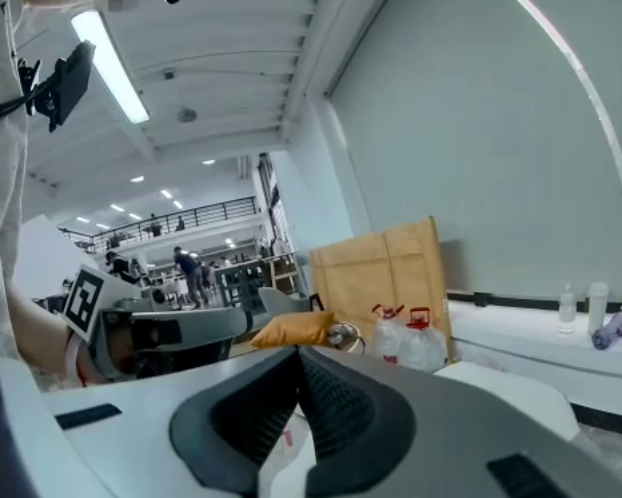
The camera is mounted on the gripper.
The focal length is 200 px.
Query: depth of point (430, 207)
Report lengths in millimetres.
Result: 1339 mm.
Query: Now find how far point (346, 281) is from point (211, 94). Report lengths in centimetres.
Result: 273.4 cm.
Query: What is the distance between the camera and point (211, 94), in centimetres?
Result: 187.9 cm.
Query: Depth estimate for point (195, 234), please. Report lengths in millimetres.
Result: 4647 mm.
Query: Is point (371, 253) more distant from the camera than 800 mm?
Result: Yes.
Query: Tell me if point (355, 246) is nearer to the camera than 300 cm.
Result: Yes.
